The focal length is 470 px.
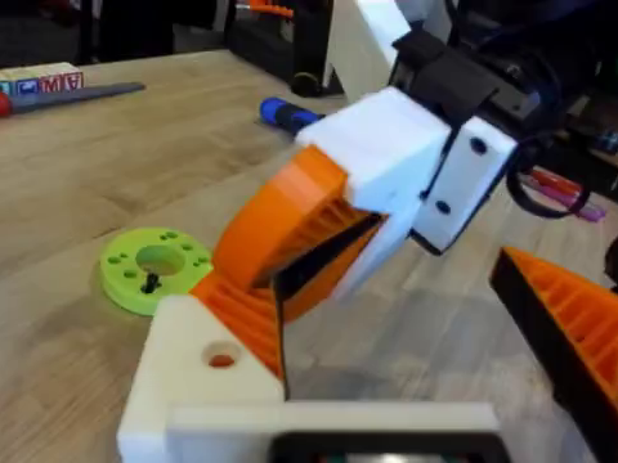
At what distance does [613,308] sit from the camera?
13.6 centimetres

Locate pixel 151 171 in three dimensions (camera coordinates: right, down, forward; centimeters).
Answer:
(-17.0, -6.4, 49.5)

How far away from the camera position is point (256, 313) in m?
0.118

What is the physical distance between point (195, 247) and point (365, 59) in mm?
213

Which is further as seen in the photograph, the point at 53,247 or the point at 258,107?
the point at 258,107

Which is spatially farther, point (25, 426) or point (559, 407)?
point (559, 407)

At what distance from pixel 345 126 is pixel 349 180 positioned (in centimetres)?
2.5

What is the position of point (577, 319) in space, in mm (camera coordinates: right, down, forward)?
(75, 25, 136)

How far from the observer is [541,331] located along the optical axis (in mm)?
145

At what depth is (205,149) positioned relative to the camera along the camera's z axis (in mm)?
570

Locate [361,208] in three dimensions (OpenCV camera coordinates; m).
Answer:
(0.018, -0.008, 0.168)

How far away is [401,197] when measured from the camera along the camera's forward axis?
0.631 ft

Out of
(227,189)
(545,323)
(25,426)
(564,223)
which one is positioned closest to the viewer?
(545,323)

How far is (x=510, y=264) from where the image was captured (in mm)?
164

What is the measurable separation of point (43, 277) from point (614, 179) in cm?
194.6

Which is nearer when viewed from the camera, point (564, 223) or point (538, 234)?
point (538, 234)

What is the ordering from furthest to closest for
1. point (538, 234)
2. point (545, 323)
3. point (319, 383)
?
point (538, 234) → point (319, 383) → point (545, 323)

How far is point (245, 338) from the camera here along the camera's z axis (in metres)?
0.104

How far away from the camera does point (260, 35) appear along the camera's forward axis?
2.792 feet

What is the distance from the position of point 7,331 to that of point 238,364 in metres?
0.268

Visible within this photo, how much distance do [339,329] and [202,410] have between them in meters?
0.302

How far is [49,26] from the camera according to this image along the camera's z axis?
2959mm

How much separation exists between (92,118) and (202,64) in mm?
309
